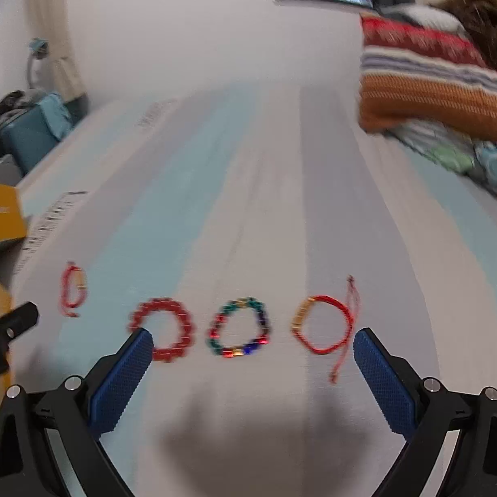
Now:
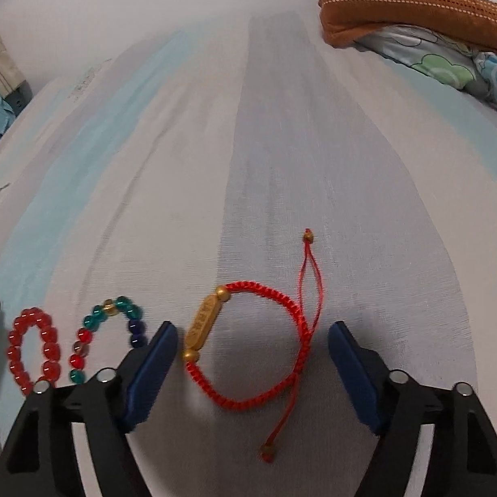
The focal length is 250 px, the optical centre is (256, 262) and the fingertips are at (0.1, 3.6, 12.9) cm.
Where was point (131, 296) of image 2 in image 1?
[256, 297]
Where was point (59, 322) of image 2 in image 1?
[193, 308]
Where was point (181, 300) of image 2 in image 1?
[287, 302]
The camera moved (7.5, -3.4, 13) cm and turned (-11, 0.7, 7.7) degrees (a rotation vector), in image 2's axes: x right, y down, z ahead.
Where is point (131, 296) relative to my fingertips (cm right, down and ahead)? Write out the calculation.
Same point in image 1: (256, 297)
Lens distortion: too large to triangulate
Estimated depth ≈ 14.0 cm
Right of the camera ≈ -7.7 cm
Down from the camera ≈ 2.1 cm
From the fingertips = (right, down, depth) - fingertips = (-7.7, 2.1, 14.0) - (0.1, 3.6, 12.9) = (-7.8, -1.5, 1.1) cm
Would the fingertips close on that exact spot? no
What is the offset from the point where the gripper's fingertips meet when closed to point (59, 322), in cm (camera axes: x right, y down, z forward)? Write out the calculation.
Same point in image 1: (193, 308)
Lens distortion: too large to triangulate
Estimated depth ≈ 13.6 cm
Right of the camera ≈ -14.4 cm
Down from the camera ≈ 4.4 cm
From the fingertips = (right, down, depth) - fingertips = (-14.4, 4.4, 13.6) - (0.1, 3.6, 12.9) = (-14.5, 0.8, 0.7) cm
Would the fingertips close on that exact spot? no
